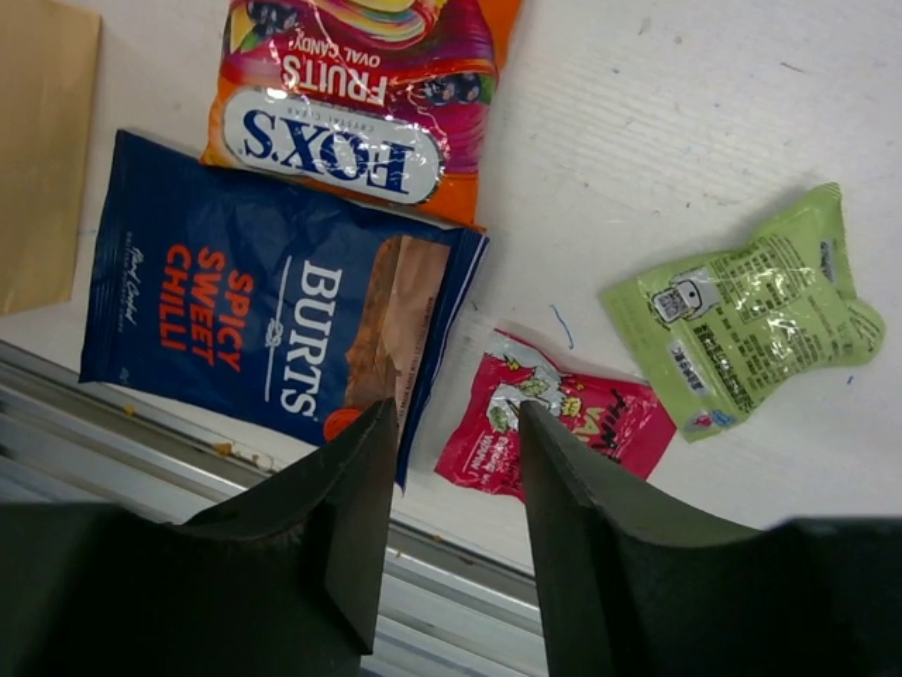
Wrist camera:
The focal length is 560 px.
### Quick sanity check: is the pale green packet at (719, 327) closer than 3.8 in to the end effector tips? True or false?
false

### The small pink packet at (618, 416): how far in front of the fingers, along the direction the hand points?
2.5 in

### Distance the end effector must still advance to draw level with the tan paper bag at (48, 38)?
6.8 in

